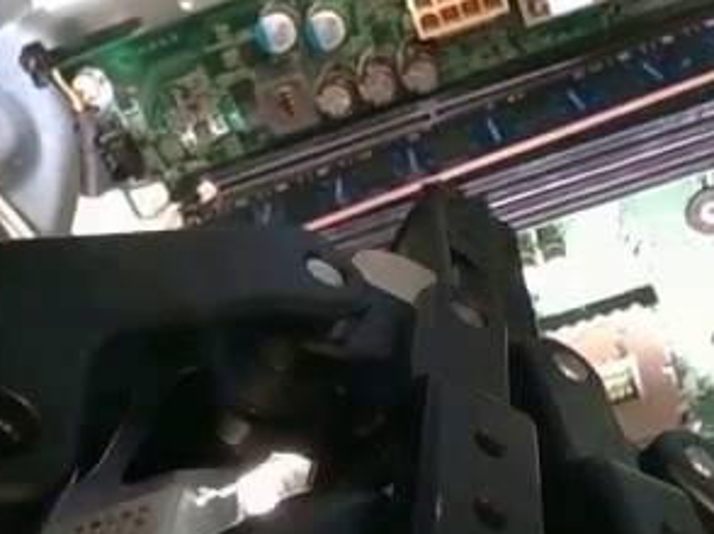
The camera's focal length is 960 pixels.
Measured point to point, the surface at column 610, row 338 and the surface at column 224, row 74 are 4.3 inches apart.
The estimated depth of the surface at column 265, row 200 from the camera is 8.3 inches.
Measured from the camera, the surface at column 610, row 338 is 9.1 inches away.
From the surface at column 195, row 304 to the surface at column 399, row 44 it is 4.6 inches.
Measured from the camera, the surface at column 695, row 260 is 8.7 inches away.
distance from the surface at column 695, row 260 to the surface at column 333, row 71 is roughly 3.8 inches
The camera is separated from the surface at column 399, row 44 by 7.8 inches.
